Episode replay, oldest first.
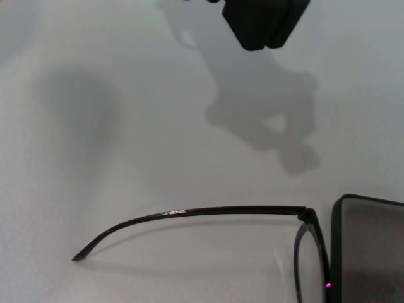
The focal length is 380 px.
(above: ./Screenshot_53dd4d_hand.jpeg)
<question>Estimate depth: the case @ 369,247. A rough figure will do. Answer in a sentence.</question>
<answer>From the viewpoint of this photo, the case @ 369,247 is 26 centimeters away.</answer>
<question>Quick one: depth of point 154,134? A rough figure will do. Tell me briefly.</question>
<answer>Point 154,134 lies at roughly 29 centimeters from the camera.</answer>
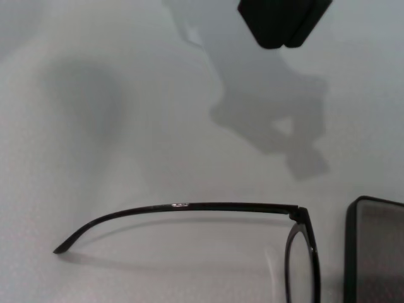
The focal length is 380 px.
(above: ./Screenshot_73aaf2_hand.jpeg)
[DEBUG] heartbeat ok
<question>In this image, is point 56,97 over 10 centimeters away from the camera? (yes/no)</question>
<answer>yes</answer>
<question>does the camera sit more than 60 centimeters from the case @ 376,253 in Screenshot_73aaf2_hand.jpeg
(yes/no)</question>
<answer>no</answer>
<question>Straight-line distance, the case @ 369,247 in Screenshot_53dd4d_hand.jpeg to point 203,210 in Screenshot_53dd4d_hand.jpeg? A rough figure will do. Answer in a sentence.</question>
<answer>Going straight from the case @ 369,247 in Screenshot_53dd4d_hand.jpeg to point 203,210 in Screenshot_53dd4d_hand.jpeg covers 11 centimeters.</answer>
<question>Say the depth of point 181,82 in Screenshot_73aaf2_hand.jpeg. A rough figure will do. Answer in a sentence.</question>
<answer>The distance between the lens and point 181,82 in Screenshot_73aaf2_hand.jpeg is 30 centimeters.</answer>
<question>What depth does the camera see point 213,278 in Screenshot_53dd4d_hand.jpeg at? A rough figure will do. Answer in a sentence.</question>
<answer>From the look of it, point 213,278 in Screenshot_53dd4d_hand.jpeg is 25 centimeters from the camera.</answer>
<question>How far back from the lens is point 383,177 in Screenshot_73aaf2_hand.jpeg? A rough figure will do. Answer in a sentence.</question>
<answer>Seen from the camera, point 383,177 in Screenshot_73aaf2_hand.jpeg lies at a depth of 28 centimeters.</answer>
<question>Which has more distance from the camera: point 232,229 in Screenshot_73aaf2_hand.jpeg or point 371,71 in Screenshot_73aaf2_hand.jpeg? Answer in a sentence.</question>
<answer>As for point 371,71 in Screenshot_73aaf2_hand.jpeg and point 232,229 in Screenshot_73aaf2_hand.jpeg, the farther away is point 371,71 in Screenshot_73aaf2_hand.jpeg.</answer>
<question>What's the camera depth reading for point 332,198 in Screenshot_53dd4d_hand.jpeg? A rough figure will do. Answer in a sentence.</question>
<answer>The image puts point 332,198 in Screenshot_53dd4d_hand.jpeg at a depth of 28 centimeters.</answer>
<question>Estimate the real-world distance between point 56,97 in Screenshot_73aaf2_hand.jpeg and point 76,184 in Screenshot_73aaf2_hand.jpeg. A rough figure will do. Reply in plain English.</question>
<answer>Straight-line distance, point 56,97 in Screenshot_73aaf2_hand.jpeg to point 76,184 in Screenshot_73aaf2_hand.jpeg: 7 centimeters.</answer>
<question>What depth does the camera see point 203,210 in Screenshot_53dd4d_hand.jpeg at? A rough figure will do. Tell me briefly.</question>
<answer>The depth of point 203,210 in Screenshot_53dd4d_hand.jpeg is 26 centimeters.</answer>
